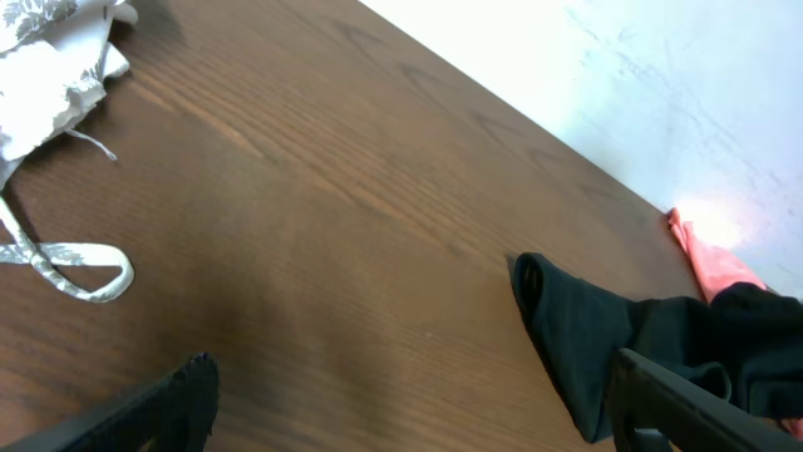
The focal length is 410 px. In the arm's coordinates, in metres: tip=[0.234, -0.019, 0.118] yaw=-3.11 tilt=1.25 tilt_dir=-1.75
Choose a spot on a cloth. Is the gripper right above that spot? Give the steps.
Cloth: at (59, 57)
Spot straight below the gripper: below the image
Offset right in the image ≈ -0.138 m
Offset up in the image ≈ 0.144 m
Image right, in the arm's axes = (cos(yaw), sin(yaw)) = (cos(-3.11), sin(-3.11)) = (-1.000, -0.032)
Image up, in the arm's axes = (-sin(yaw), cos(yaw)) = (0.032, -1.000)
Move = offset right · image right + offset up · image up = -0.138 · (-1.000, -0.032) + 0.144 · (0.032, -1.000) = (0.143, -0.140) m
Target = tip + move = (0.234, -0.019) + (0.143, -0.140) = (0.377, -0.159) m
Distance to move = √(0.143² + (-0.140)²) = 0.200 m
Lined up (within 0.02 m)? 0.200 ≥ 0.02, so no
